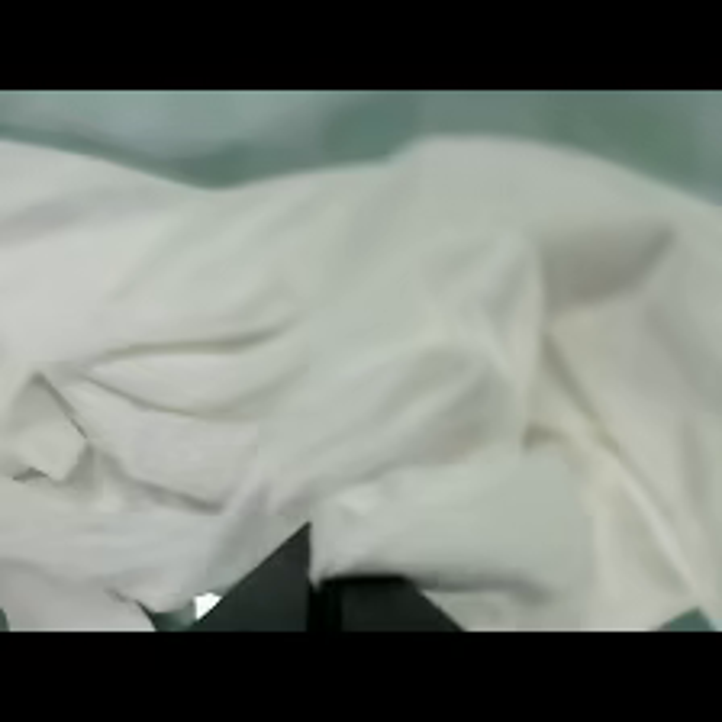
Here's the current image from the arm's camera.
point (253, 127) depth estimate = 28.8 centimeters
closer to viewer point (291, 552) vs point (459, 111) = Point (291, 552)
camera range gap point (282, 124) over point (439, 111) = 3.8 centimeters
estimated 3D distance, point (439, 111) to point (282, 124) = 6.6 centimeters
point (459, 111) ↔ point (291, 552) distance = 15.3 centimeters
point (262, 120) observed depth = 28.5 centimeters
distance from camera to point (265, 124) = 28.4 centimeters
